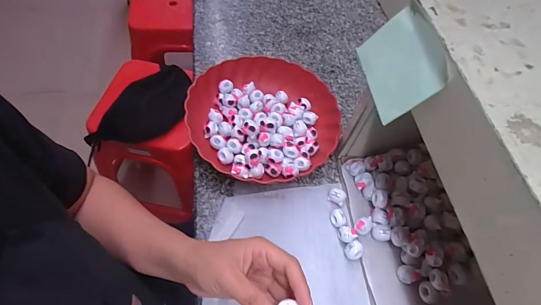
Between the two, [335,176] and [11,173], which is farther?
[335,176]

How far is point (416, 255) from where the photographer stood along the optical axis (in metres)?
0.404

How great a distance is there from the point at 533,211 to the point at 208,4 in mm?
724

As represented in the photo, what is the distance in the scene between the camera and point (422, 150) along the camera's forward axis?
486 mm

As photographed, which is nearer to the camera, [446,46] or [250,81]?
[446,46]

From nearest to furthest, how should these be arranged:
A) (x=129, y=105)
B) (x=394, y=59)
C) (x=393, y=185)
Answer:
(x=394, y=59)
(x=393, y=185)
(x=129, y=105)

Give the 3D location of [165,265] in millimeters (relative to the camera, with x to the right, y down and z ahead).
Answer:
(-101, 109, 308)

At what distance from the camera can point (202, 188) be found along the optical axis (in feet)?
1.557

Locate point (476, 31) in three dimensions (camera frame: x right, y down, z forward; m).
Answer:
(0.179, -0.105, 0.277)

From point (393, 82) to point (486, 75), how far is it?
7.7 cm

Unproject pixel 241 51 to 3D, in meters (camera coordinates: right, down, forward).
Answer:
(-0.058, -0.205, 0.651)

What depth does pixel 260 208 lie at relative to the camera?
0.464m

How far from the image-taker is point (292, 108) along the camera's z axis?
52.9 centimetres

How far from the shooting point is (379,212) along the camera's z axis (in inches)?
17.68

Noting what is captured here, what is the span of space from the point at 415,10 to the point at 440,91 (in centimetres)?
9.5

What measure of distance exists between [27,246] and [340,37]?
2.244ft

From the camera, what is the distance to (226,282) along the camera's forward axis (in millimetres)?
258

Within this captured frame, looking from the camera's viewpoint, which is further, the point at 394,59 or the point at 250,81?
the point at 250,81

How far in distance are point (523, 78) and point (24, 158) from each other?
0.396m

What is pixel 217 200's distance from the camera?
46.6 cm

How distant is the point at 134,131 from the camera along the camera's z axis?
2.666 feet

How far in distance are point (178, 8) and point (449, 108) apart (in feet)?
3.868

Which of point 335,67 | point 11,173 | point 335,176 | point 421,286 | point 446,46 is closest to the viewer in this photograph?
point 11,173
